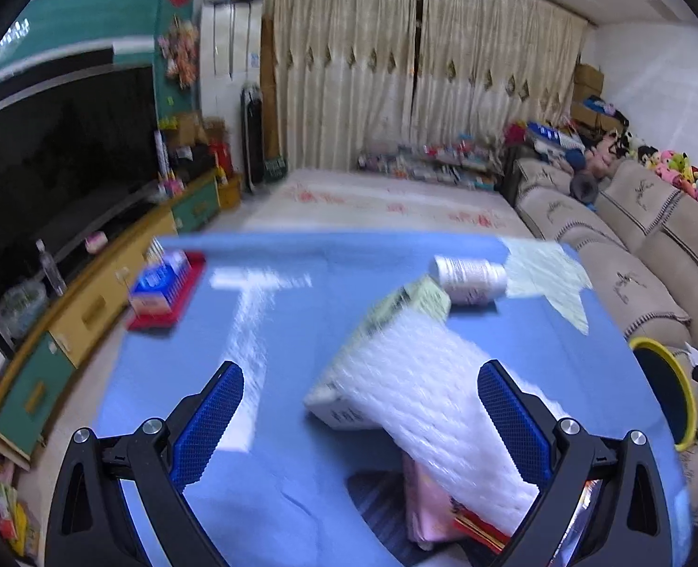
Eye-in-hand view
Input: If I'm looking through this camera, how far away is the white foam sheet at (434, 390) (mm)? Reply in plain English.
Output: About 123 mm.
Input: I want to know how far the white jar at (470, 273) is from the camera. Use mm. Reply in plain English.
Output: Close to 282 mm.
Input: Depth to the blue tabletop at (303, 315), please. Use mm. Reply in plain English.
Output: The depth is 287 mm.
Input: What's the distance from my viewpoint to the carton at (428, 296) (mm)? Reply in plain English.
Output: Somewhere near 216 mm.
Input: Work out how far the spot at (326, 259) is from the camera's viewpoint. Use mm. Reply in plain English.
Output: Somewhere near 349 mm.
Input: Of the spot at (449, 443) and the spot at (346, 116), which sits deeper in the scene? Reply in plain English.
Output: It's the spot at (346, 116).
